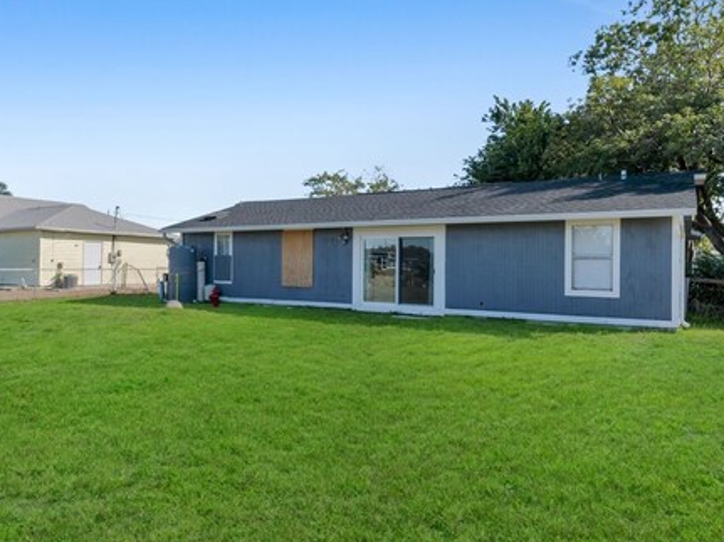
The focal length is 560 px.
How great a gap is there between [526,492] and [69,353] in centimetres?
712

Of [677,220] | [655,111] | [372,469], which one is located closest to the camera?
[372,469]

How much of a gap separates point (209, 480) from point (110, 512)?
625 millimetres

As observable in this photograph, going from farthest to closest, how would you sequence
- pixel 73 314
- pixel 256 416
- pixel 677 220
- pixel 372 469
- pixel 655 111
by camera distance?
1. pixel 655 111
2. pixel 73 314
3. pixel 677 220
4. pixel 256 416
5. pixel 372 469

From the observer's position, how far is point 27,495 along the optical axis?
3672 mm

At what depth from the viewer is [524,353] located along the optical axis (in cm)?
807

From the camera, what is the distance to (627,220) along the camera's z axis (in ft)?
36.2

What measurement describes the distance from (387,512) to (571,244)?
9.61 metres

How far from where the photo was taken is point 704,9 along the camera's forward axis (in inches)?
761

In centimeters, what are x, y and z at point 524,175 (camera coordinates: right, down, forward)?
(630, -369, 2112)

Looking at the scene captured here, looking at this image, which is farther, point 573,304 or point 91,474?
point 573,304

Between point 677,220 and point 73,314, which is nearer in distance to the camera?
point 677,220

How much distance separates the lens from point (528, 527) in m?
3.11

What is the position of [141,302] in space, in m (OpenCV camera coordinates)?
(-6.59, 0.95, 17.00)

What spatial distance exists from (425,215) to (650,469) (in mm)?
9893

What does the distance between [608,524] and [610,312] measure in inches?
352

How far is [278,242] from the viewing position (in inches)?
633

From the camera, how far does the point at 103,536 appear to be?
314 centimetres

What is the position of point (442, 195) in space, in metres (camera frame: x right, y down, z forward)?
(2.25, -2.10, 15.28)

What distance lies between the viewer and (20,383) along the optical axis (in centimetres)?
649

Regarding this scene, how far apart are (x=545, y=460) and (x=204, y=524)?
2358 millimetres

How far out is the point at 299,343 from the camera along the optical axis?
9.10 meters

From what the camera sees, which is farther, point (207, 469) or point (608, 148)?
point (608, 148)
